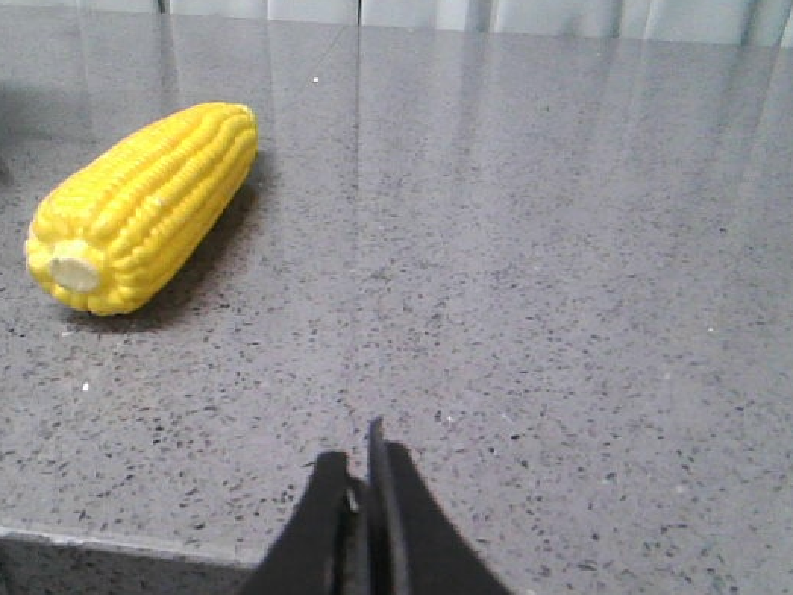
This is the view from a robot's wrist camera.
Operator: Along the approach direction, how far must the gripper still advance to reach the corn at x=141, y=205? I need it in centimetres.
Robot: 15.7 centimetres.
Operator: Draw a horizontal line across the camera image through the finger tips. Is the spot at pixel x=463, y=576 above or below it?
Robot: Below.
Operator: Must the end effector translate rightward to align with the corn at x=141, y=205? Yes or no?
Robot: No.
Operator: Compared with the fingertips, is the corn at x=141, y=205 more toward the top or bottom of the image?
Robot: Top.
